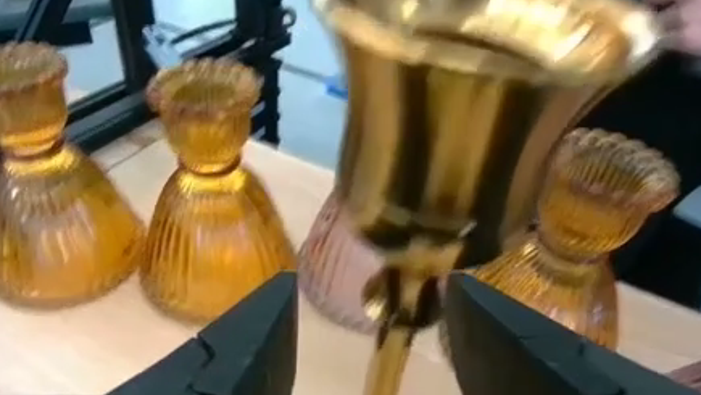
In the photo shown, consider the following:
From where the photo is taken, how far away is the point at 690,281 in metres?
0.775

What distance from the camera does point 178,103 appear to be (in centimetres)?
17.6

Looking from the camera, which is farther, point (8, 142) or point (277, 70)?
point (277, 70)

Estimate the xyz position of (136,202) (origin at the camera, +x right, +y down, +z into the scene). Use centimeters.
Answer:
(-20.6, 0.5, 49.0)

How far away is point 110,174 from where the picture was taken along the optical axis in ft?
1.707

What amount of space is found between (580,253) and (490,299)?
98 millimetres

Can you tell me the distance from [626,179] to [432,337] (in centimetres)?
9.7

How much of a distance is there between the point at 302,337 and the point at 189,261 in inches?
2.14

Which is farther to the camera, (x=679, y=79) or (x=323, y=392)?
(x=679, y=79)

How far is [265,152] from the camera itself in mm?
314

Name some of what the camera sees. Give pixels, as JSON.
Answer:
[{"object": "gold brass candlestick", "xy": [453, 150]}]

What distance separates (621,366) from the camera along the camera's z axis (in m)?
0.068

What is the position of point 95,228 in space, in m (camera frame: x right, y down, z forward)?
(-0.106, 0.013, 0.212)

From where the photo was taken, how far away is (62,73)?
185 mm

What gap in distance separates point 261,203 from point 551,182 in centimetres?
11.1

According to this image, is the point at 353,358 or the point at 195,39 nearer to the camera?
the point at 353,358

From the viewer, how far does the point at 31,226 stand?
0.656ft

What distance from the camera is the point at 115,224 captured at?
0.219 m
